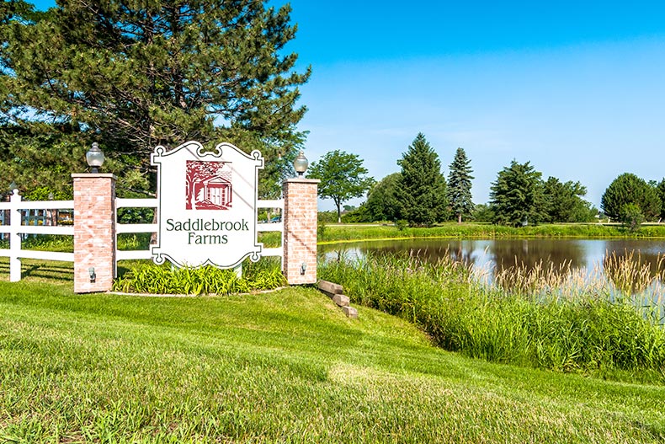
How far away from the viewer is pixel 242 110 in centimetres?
1528

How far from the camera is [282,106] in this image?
15094mm

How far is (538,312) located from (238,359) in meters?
5.38

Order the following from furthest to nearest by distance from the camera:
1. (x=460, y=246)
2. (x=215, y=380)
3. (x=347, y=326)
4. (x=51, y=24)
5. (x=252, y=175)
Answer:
(x=460, y=246), (x=51, y=24), (x=252, y=175), (x=347, y=326), (x=215, y=380)

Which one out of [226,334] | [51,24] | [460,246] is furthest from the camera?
[460,246]

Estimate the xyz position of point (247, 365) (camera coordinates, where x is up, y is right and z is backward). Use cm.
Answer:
(-123, -73, -417)

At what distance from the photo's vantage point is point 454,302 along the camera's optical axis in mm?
8977

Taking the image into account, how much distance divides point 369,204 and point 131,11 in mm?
51811

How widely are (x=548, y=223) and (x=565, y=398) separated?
184 ft

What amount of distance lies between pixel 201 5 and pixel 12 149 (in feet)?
21.9

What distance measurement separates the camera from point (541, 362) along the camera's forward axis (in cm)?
696

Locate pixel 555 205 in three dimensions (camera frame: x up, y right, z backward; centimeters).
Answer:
(206, 2737, -5950)

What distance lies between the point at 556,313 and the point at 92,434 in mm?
7175

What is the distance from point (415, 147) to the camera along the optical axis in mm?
49125

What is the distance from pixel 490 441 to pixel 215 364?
2.32 m

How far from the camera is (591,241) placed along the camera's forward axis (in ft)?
123

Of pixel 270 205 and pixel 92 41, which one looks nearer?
pixel 270 205

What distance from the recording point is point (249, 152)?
14242mm

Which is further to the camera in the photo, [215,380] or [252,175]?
[252,175]

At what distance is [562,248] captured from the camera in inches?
1215

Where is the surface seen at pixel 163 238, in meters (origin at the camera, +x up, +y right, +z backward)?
(-0.31, -3.11, -8.96)

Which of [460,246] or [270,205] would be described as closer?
[270,205]

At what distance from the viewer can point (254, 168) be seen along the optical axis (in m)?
9.55
